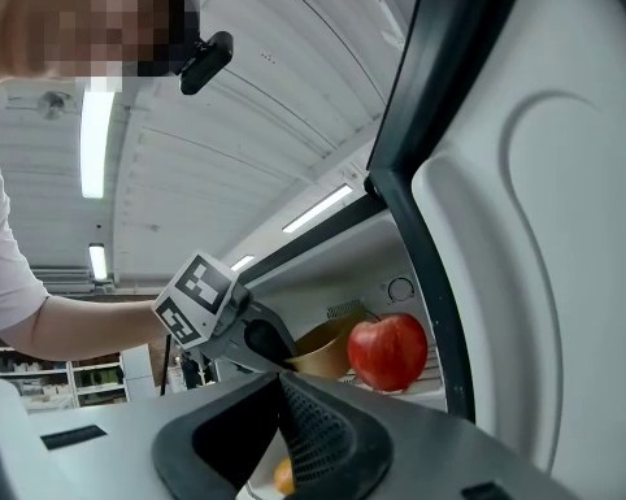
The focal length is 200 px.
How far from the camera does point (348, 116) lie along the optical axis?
6.069 feet

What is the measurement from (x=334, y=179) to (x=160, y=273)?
404.8cm

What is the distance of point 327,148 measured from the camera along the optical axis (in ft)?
7.217

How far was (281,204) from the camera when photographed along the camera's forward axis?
2715 millimetres

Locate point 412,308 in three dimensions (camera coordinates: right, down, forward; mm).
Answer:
(172, 96, 317)

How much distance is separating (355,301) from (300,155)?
2.149 metres

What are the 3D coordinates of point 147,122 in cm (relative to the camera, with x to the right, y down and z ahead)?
(-127.3, -109.0, 112.4)

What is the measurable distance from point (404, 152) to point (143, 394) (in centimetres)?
446.0

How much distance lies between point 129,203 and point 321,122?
2.331 meters

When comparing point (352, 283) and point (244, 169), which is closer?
point (352, 283)

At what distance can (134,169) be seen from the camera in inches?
55.53

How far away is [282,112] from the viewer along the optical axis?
1.595m

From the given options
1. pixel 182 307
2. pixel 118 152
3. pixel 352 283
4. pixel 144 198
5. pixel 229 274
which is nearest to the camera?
pixel 182 307

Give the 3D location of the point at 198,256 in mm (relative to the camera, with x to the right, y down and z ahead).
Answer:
(-126, 5, 194)

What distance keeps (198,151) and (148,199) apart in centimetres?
91.6

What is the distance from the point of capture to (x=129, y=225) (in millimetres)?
1988

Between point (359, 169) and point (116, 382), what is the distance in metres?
5.373

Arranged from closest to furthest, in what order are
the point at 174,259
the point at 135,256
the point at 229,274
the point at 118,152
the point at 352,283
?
the point at 229,274, the point at 352,283, the point at 118,152, the point at 135,256, the point at 174,259

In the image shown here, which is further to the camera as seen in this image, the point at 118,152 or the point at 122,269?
the point at 122,269

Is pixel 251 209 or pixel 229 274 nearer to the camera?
pixel 229 274

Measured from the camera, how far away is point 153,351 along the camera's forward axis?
2.766 m

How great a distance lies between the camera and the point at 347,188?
7.840 ft

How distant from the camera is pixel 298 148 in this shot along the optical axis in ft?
6.770
